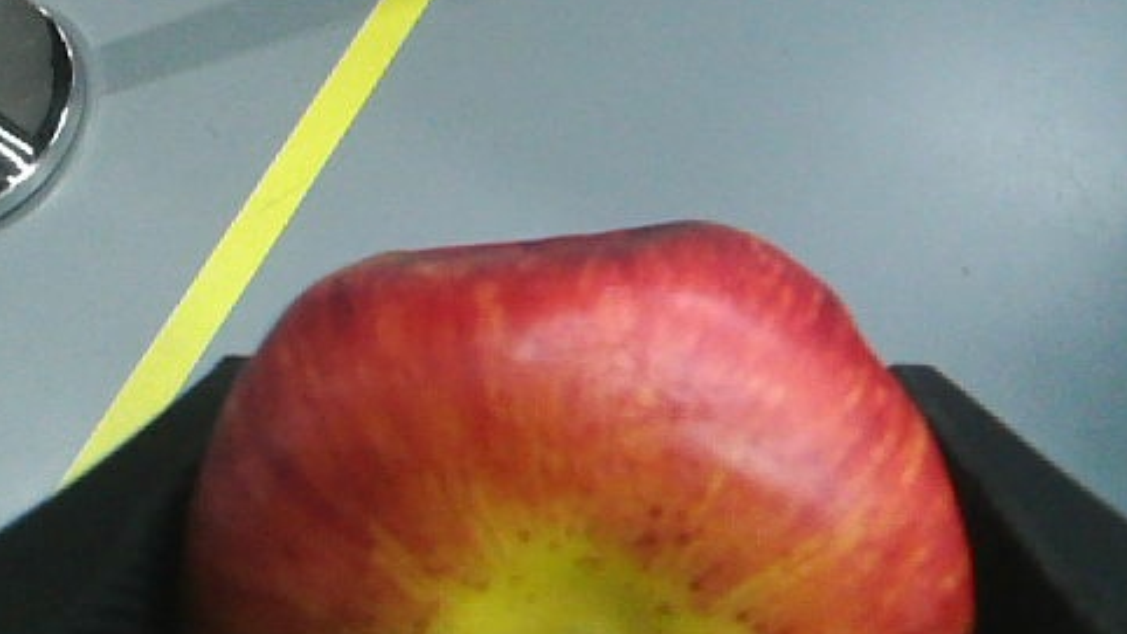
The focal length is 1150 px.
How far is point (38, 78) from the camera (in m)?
1.288
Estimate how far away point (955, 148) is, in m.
1.190
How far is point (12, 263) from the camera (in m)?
1.239
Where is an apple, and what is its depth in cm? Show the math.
Position in the image: (578, 494)
Edge pixels: (195, 487), (950, 487)
Size in the image = 950 - 195 = 755 px
Real size ≈ 6.0 cm
Depth = focal length × real size / size in the image = 1150 × 6.0 / 755 = 9.1 cm
